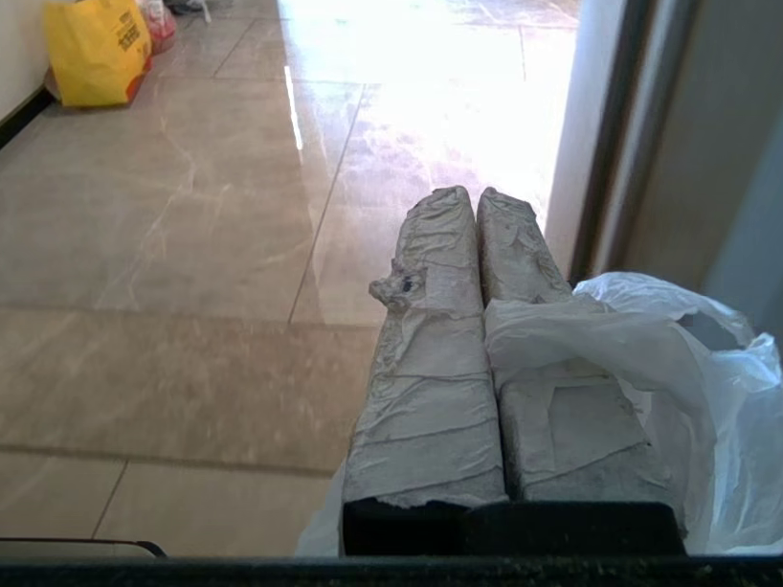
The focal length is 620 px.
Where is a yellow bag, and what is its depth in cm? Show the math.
Location: (96, 33)
Opposite edges: (51, 61), (148, 33)
Span in the image = sqrt((148 - 51)^2 + (61 - 33)^2) = 101 px
Actual span: about 24.7 cm
Depth = focal length * actual span / span in the image = 620 * 24.7 / 101 = 151.6 cm
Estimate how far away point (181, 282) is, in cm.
107.8
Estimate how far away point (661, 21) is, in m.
0.414
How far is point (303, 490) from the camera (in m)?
0.794
